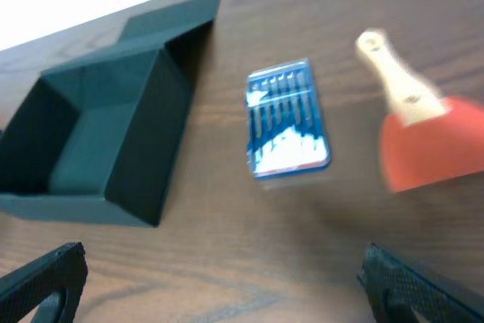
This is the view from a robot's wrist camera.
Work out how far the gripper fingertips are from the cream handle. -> ~0.247 m
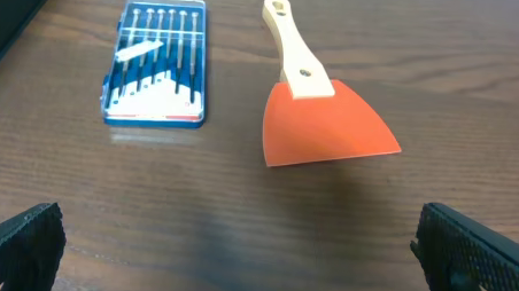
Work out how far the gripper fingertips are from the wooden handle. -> ~0.215 m
